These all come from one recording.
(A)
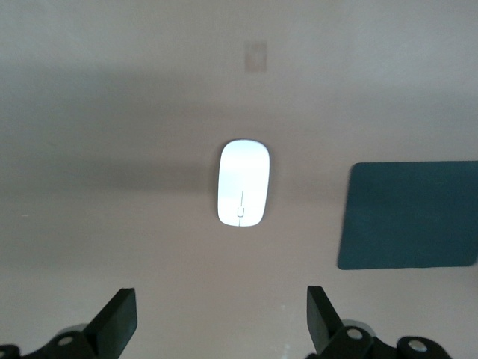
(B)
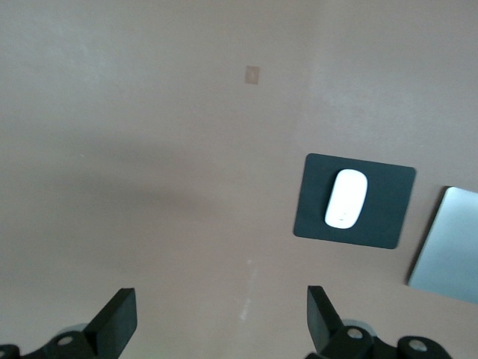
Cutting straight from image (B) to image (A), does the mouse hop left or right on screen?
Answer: Left.
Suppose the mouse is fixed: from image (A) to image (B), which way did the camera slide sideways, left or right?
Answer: Left.
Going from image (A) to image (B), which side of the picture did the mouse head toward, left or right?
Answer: Right.
